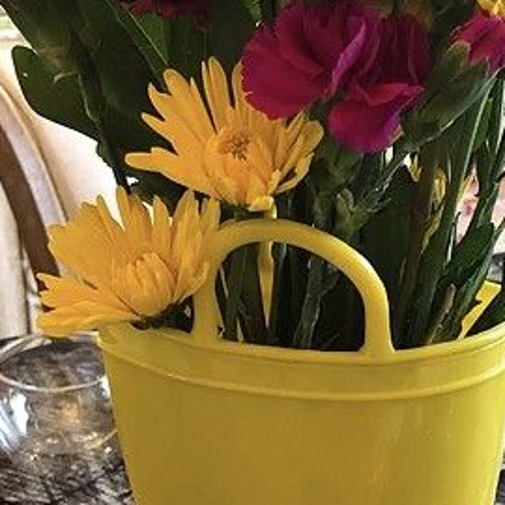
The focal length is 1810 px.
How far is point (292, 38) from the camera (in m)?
0.498
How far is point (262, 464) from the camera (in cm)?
57.7
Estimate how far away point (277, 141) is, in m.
0.522
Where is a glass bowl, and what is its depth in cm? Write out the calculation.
Position in the image: (49, 404)
Edge pixels: (19, 339), (81, 468)
Size in the image = sqrt((81 - 19)^2 + (468 - 339)^2) = 143 px
Physical size ≈ 6.7 cm
Distance from the camera = focal length * physical size / size in the image = 1810 * 6.7 / 143 = 84.8 cm
